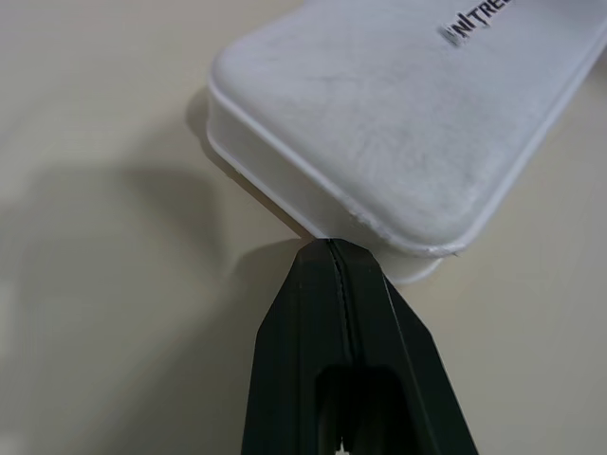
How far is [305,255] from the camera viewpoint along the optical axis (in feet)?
0.254

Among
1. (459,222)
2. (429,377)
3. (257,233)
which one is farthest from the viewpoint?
(257,233)

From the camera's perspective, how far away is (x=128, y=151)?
4.81 inches

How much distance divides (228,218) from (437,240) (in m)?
0.063

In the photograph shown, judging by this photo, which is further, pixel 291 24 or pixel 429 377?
pixel 291 24

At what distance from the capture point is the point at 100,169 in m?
0.118

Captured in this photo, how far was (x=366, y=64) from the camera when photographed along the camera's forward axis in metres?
0.102

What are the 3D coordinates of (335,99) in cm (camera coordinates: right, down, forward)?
(0.8, -3.3, 9.4)

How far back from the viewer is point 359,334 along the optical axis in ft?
0.197

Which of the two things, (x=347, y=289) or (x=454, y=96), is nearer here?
(x=347, y=289)

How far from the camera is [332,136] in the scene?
0.088 m

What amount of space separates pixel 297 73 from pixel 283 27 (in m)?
0.020

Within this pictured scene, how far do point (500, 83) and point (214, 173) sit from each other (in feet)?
0.302

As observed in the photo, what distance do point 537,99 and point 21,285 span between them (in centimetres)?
15.7

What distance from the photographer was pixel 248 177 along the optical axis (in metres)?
0.112

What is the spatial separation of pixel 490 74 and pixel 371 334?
0.093 metres

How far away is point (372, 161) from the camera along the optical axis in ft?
0.284

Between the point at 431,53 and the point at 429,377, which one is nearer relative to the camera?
the point at 429,377

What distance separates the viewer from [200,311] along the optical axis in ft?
0.331

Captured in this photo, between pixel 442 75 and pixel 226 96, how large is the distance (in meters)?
0.061

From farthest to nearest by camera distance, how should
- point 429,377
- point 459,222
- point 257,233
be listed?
point 257,233 → point 459,222 → point 429,377

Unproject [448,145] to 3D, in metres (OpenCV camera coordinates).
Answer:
(0.036, -0.021, 0.093)

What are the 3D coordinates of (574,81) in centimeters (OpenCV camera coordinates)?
(9.2, -5.1, 12.5)
